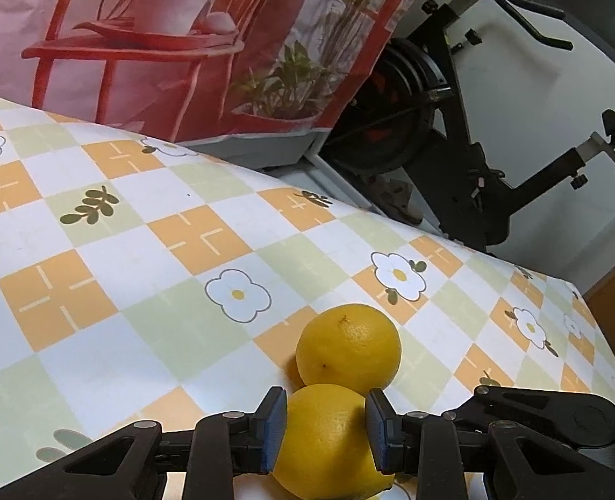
Quick check: how far is the spot at column 488, row 225 from the checked flower tablecloth @ column 90, row 272 (inches)? Tell me briefly.

Around 46.0 in.

Quick check: how far is the spot at column 201, row 219 from the spot at column 438, row 122 (inches)? Tell me briefly.

Around 44.5 in.

Quick check: how far is the spot at column 183, row 132 from the spot at column 58, row 166 (inches)? Tell me briefly.

Around 24.5 in.

Quick check: how far is the spot at column 13, row 137 from the spot at column 186, row 307 (inches)? Tell me briefly.

Around 8.8 in.

Of the spot at column 58, row 166 and the checked flower tablecloth @ column 90, row 272, which is a longer way from the camera? Answer in a sentence.

The spot at column 58, row 166 is the farther one.

depth of the spot at column 201, row 219
Answer in inches. Answer in a sentence.

The spot at column 201, row 219 sits about 11.4 in away.

